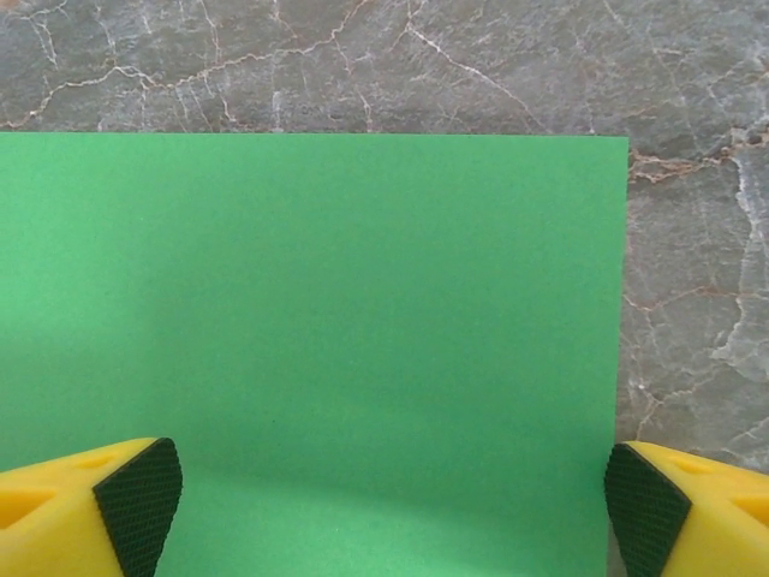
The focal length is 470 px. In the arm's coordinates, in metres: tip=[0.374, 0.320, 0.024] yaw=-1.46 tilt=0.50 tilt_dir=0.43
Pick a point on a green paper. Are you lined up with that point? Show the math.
Green paper: at (364, 327)
Going straight down, the gripper lands at: (396, 450)
Gap right in the image: about -0.007 m
Gap up in the image: about 0.026 m
Image right, in the arm's axes = (cos(yaw), sin(yaw)) = (cos(-1.46), sin(-1.46)) = (0.111, -0.994)
Image up, in the arm's axes = (-sin(yaw), cos(yaw)) = (0.994, 0.111)
Move = gap right * image right + gap up * image up = -0.007 * (0.111, -0.994) + 0.026 * (0.994, 0.111) = (0.025, 0.010) m
New position = tip + move = (0.374, 0.320) + (0.025, 0.010) = (0.399, 0.330) m
Distance to move = sqrt(0.025^2 + 0.010^2) = 0.027 m
Lined up (within 0.02 m)? 0.027 >= 0.02, so no
